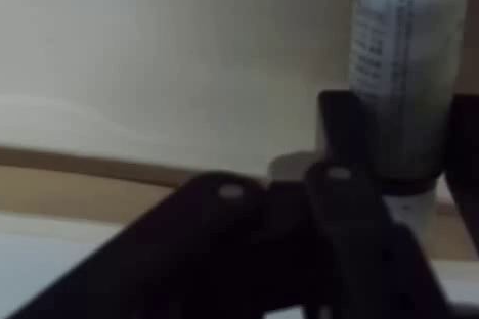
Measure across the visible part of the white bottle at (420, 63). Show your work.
Actual size ≈ 2.3 cm
Opposite edges: (350, 56), (458, 67)
Size in pixels = sqrt((458 - 350)^2 + (67 - 56)^2) = 109 px
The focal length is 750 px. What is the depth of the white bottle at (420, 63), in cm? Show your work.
Depth = focal length * actual size / size in pixels = 750 * 2.3 / 109 = 15.8 cm
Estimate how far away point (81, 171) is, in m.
0.203
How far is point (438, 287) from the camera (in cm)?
9.2
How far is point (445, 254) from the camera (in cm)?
19.8
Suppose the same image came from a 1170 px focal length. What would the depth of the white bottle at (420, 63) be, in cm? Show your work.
Depth = focal length * actual size / size in pixels = 1170 * 2.3 / 109 = 24.7 cm
